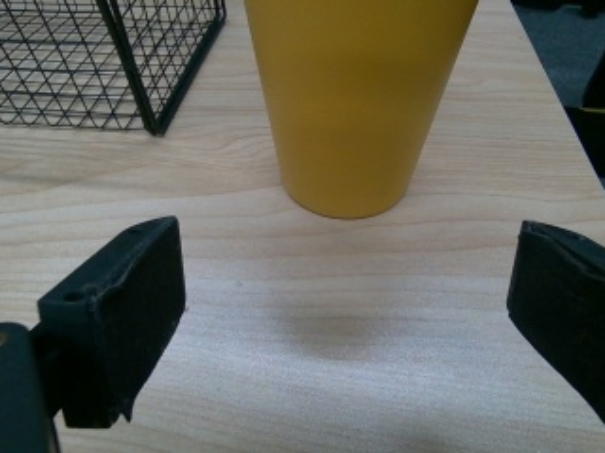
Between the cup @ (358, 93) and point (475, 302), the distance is 3.4 inches.
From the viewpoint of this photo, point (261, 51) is 5.1 inches away.
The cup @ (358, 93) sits 4.9 inches from the camera.
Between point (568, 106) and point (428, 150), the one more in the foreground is point (428, 150).
